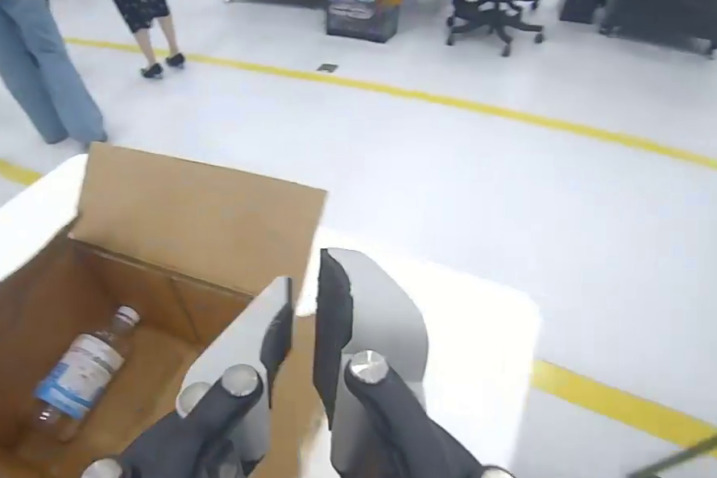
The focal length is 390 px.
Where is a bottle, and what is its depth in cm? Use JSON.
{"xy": [84, 371], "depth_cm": 47.1}
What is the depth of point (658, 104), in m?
2.109
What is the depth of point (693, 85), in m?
2.261
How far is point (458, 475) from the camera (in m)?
0.072
